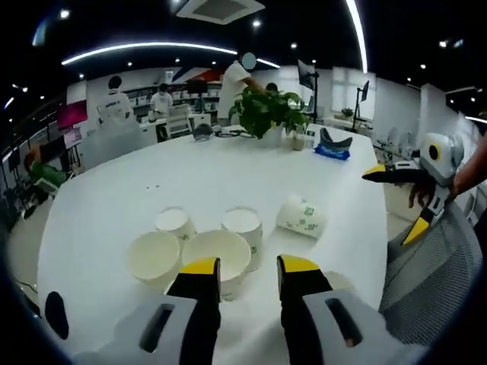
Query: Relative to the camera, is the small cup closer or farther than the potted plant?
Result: Closer.
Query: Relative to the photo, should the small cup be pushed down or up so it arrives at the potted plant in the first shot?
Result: Up.
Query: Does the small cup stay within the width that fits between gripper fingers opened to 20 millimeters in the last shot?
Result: No.
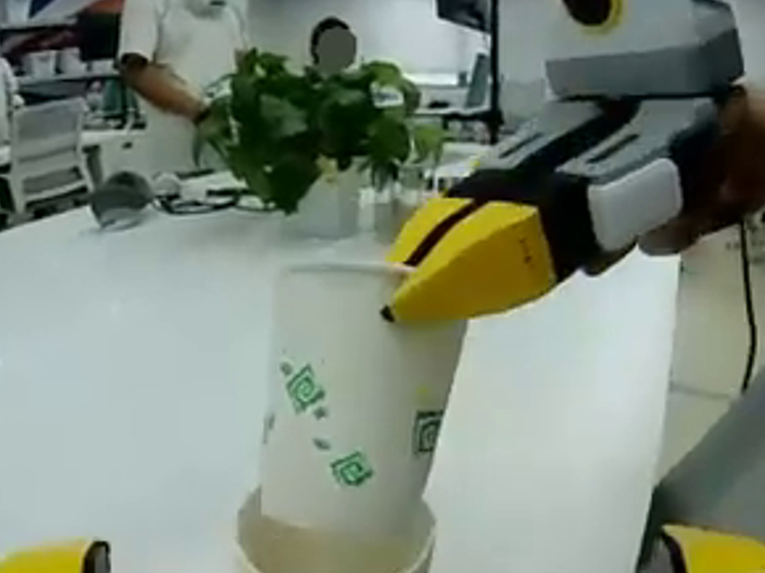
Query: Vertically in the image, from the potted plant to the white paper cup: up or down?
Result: Down.
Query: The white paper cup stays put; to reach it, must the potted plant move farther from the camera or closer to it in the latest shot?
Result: Closer.
